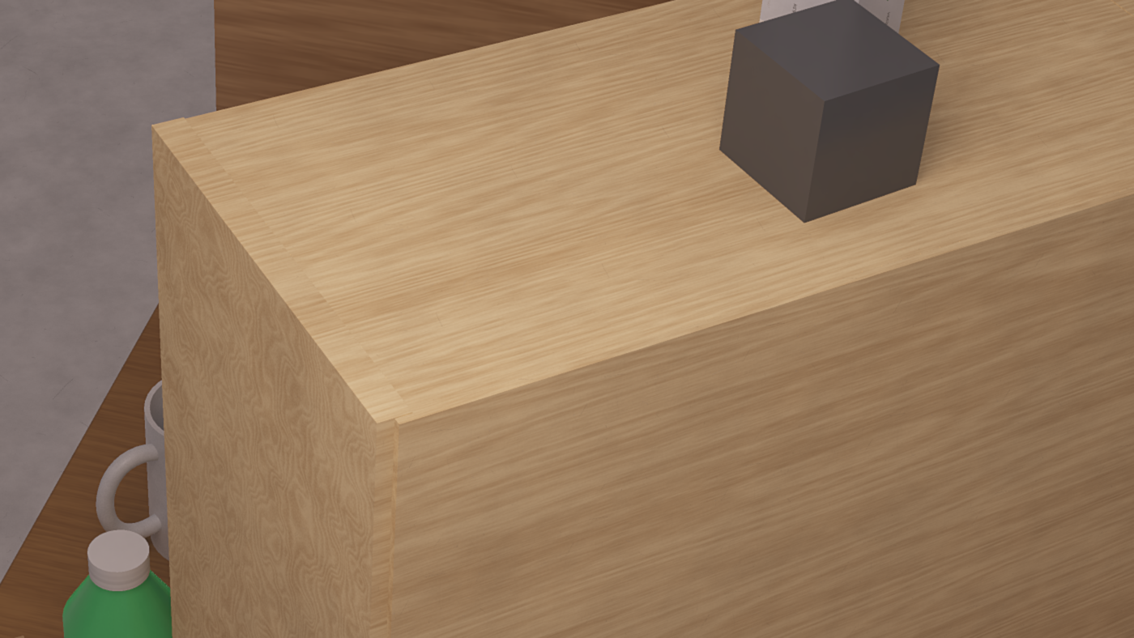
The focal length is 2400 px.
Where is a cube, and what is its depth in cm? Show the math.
Location: (827, 108)
Opposite edges: (726, 97), (927, 125)
Span in pixels = √((927 − 726)² + (125 − 97)²) = 203 px
Physical span ≈ 8.3 cm
Depth = focal length × physical span / span in pixels = 2400 × 8.3 / 203 = 98.1 cm
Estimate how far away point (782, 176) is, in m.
0.983
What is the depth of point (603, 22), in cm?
109.1
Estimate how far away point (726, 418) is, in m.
0.959
